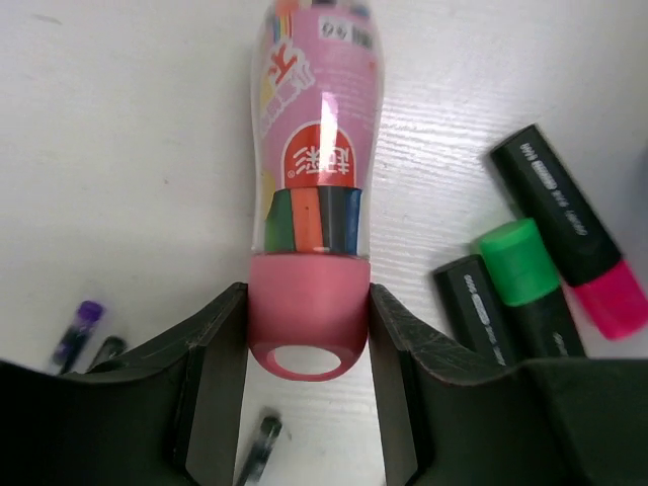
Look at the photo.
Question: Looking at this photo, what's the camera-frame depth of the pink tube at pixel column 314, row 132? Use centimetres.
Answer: About 12.7 centimetres.

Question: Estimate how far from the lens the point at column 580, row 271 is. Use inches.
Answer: About 6.9 inches.

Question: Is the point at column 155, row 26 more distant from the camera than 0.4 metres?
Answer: No.

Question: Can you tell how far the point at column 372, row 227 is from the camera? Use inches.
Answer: About 7.1 inches.

